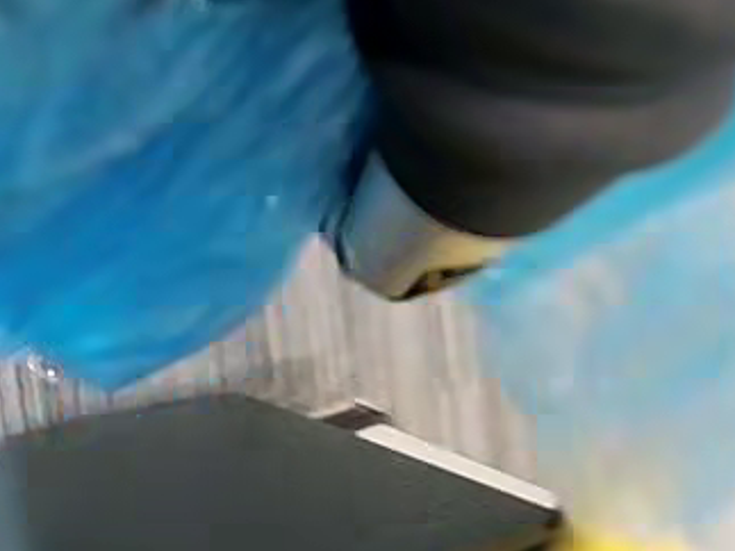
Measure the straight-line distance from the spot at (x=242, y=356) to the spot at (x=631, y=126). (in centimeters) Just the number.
60
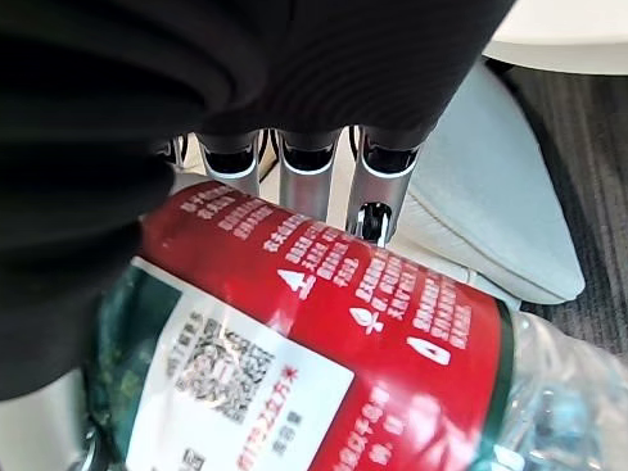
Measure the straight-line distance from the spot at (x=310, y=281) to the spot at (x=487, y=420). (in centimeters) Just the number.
4
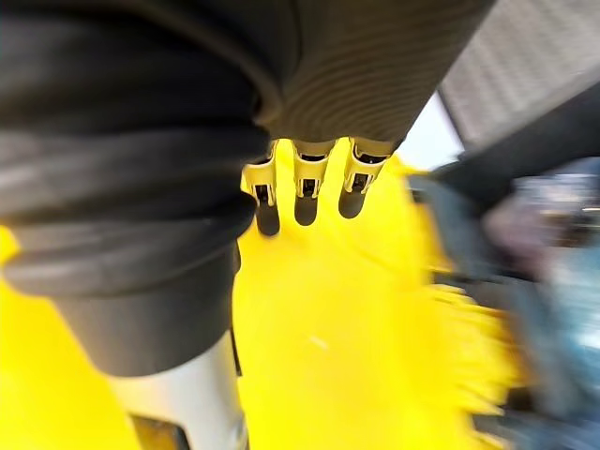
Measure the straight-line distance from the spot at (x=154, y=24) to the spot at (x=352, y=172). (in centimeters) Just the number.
12
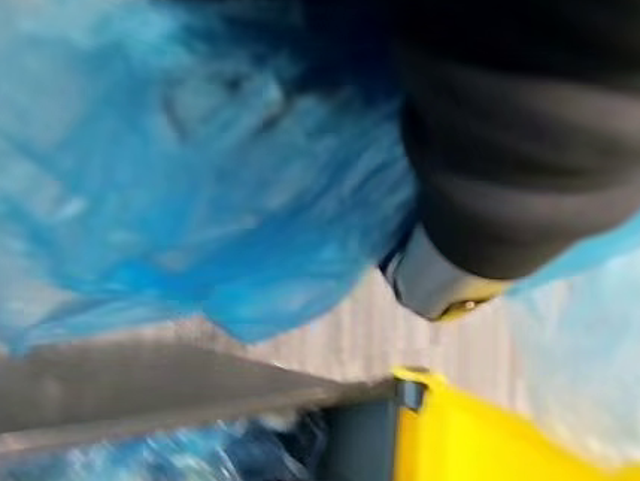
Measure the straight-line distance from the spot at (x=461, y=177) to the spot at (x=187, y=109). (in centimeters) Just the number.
5
